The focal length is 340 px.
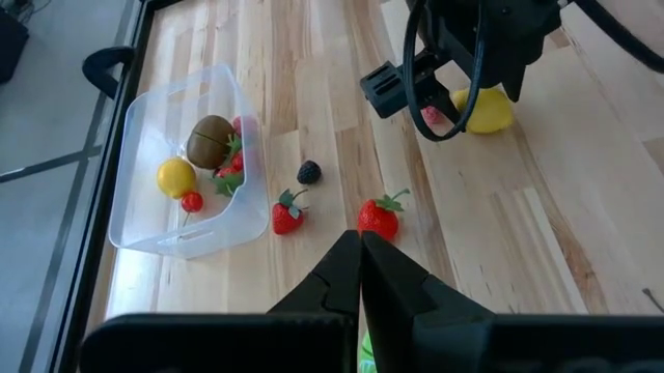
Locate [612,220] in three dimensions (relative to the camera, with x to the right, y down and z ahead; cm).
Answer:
(22.0, 2.4, 26.3)

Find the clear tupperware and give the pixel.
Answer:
(176, 238)

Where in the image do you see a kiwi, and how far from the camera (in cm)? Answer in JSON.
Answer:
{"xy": [210, 140], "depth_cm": 38.2}

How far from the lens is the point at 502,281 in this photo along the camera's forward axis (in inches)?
10.56

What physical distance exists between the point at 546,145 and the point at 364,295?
28.9 centimetres

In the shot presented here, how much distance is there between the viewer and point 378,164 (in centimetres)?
34.7

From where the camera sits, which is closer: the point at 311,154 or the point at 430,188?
the point at 430,188

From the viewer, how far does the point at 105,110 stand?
203.6 centimetres

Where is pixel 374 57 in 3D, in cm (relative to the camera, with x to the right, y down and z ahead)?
(4.8, -16.2, 41.1)

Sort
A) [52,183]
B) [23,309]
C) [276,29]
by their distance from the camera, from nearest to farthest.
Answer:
[276,29]
[23,309]
[52,183]

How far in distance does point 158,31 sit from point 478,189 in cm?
58.9

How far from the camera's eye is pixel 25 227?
5.941ft

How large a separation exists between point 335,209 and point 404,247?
78 millimetres

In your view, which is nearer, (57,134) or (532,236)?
(532,236)

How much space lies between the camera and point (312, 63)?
438 millimetres

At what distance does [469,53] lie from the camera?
229 mm

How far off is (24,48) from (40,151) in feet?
4.33

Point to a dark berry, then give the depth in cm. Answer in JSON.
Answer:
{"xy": [308, 171], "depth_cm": 34.9}

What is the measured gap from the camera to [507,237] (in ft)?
0.92

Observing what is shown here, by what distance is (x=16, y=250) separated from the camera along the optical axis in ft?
5.76
